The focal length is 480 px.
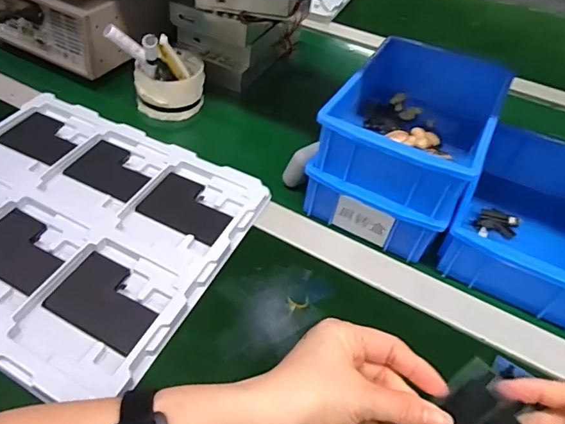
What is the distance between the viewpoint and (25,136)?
1.737 feet

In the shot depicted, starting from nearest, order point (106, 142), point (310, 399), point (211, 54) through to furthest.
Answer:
point (310, 399), point (106, 142), point (211, 54)

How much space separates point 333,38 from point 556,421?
64.4 centimetres

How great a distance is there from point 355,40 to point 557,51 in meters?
0.344

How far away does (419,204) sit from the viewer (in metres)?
0.428

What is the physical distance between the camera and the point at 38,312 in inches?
14.57

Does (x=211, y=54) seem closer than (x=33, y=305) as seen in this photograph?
No

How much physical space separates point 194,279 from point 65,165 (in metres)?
0.205

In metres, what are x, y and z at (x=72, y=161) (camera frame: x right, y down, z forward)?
(-0.228, -0.055, 0.493)

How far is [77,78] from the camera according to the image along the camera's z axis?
2.063 ft

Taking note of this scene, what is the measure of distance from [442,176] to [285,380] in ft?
0.698

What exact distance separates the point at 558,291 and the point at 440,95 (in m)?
0.226

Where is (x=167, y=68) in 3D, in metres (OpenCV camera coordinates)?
(-0.132, -0.165, 0.526)

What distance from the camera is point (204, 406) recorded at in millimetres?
277

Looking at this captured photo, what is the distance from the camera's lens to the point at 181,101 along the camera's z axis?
0.577 metres

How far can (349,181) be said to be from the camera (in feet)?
1.467

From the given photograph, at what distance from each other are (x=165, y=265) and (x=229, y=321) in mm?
75

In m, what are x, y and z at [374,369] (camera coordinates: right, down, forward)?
(0.059, 0.103, 0.334)

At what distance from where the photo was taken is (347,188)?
0.452 m

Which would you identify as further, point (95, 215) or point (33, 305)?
point (95, 215)

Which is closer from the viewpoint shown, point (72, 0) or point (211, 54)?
point (72, 0)

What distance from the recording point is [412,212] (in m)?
0.437

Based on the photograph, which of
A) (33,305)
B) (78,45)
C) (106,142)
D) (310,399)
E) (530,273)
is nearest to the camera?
(310,399)
